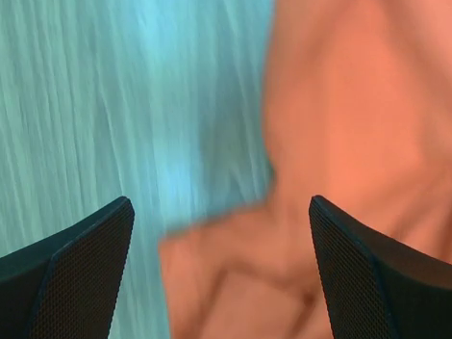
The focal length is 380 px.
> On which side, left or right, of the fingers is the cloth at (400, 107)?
Right.
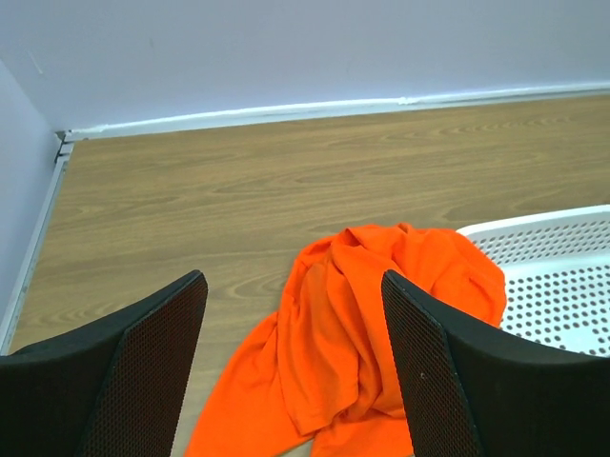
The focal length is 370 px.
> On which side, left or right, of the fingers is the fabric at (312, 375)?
Right.
